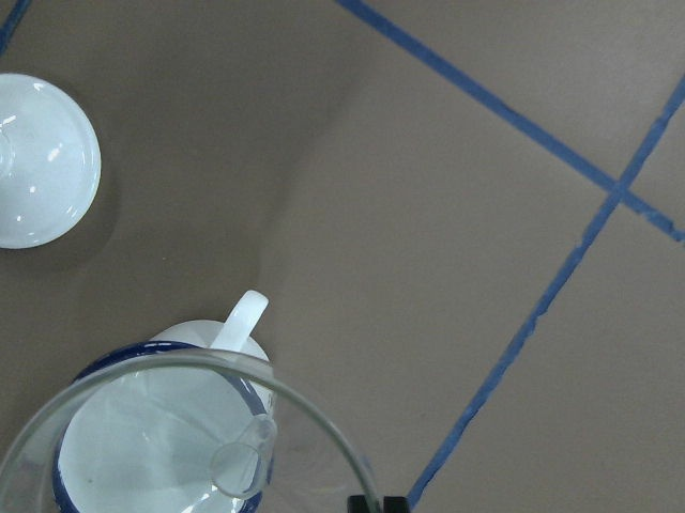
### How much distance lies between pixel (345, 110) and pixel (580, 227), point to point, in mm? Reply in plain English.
About 182 mm.

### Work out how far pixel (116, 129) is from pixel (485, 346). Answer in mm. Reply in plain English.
They're about 290 mm apart.

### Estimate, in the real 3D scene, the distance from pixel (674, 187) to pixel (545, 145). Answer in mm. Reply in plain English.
Somewhere around 97 mm.

